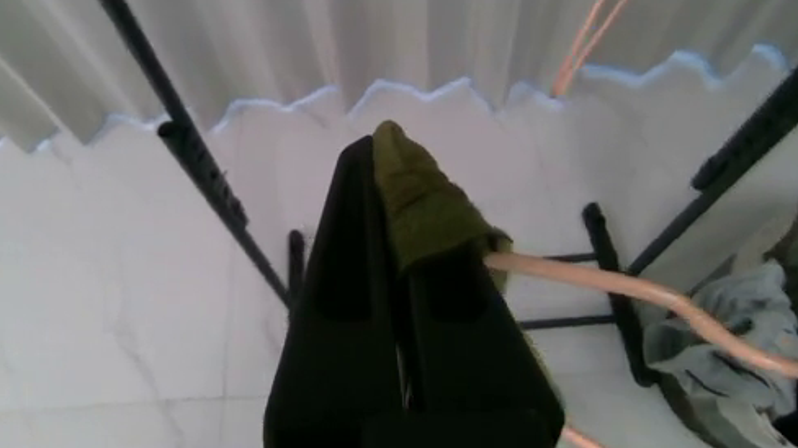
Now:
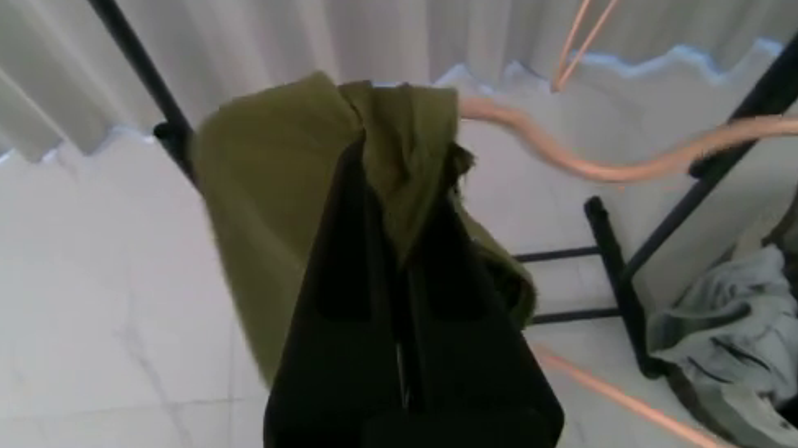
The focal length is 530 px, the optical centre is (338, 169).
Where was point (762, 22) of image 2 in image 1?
[762, 28]
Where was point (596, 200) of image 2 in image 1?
[593, 206]
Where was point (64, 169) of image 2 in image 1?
[59, 158]
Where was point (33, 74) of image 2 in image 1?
[31, 62]
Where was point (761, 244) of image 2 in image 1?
[762, 258]
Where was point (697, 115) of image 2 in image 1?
[697, 125]
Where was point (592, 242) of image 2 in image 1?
[589, 249]
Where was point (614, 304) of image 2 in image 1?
[608, 312]
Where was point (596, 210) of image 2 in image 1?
[593, 216]
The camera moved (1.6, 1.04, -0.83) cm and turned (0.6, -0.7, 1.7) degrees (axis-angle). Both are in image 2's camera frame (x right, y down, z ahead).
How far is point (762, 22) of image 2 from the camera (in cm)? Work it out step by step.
Same point in image 1: (762, 28)
Lens distortion: small
With the camera's turn undone = (762, 28) rotated by (-0.6, 0.7, -1.7) degrees = (767, 20)
Parallax in x = 767 - 762 = 5 px, too small to triangulate
Depth ~ 134.1 cm
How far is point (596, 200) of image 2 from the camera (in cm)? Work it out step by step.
Same point in image 1: (593, 206)
Lens distortion: small
With the camera's turn undone = (593, 206) rotated by (-0.6, 0.7, -1.7) degrees = (602, 204)
Parallax in x = 602 - 596 = 6 px, too small to triangulate
Depth ~ 124.8 cm
